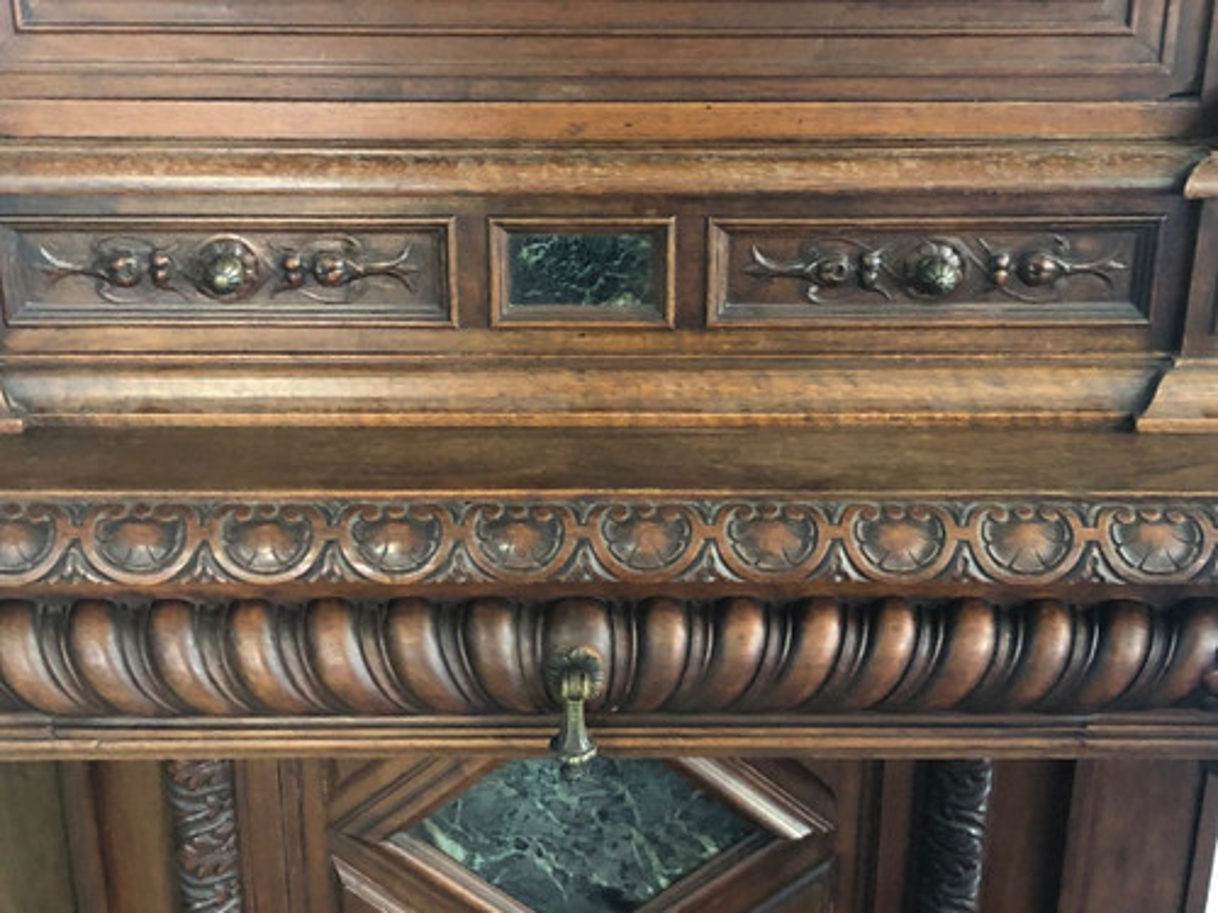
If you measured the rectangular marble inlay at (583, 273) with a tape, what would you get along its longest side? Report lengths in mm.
103 millimetres
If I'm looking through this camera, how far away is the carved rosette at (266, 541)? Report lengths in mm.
942 millimetres
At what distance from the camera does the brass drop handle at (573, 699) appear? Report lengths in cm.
96.0 centimetres
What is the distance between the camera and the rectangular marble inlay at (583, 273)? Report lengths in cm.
108.0 centimetres
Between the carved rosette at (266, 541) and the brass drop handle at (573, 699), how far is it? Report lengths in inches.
7.2 inches
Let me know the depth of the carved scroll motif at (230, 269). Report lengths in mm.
1060 millimetres
